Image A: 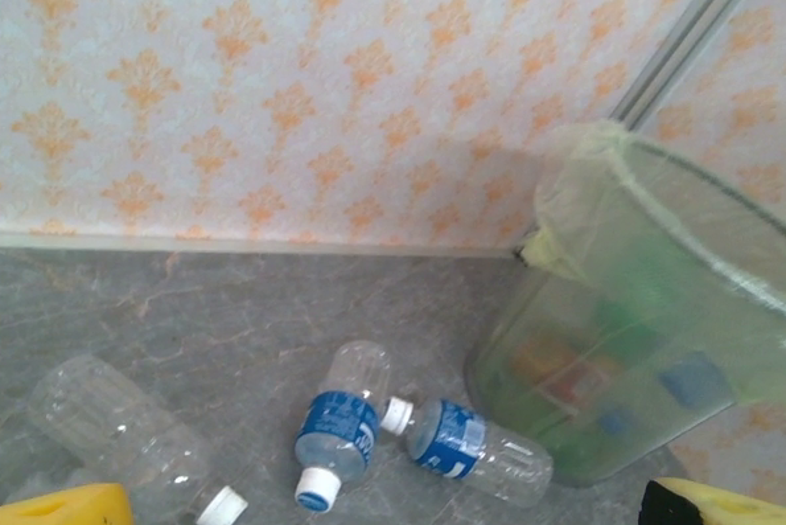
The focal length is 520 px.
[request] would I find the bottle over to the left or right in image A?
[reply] left
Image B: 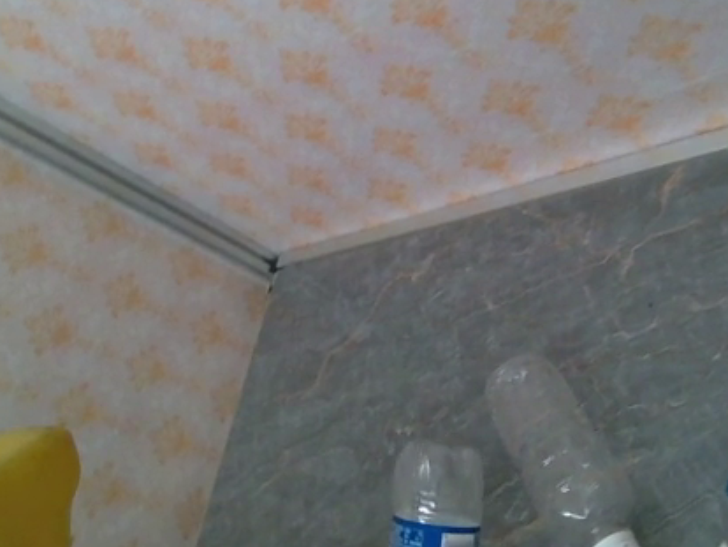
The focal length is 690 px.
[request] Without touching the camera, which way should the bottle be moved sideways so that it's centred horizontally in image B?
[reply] left
